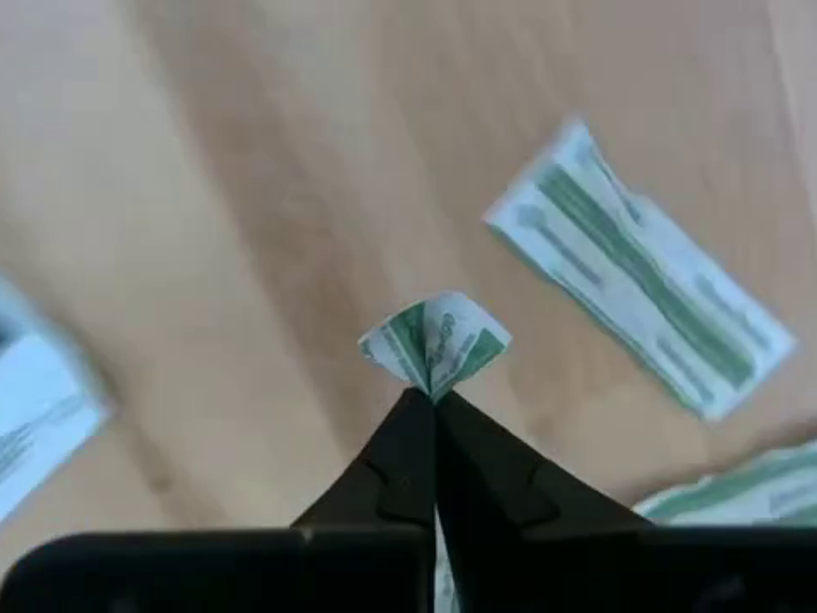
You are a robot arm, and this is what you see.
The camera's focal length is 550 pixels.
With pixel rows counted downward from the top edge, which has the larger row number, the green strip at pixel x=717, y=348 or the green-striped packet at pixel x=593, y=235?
The green strip
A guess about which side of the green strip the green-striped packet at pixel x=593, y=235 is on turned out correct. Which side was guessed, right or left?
Left
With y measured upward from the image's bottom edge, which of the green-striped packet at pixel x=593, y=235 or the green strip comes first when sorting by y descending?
The green-striped packet
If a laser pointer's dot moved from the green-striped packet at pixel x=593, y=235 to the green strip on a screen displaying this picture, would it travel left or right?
Right
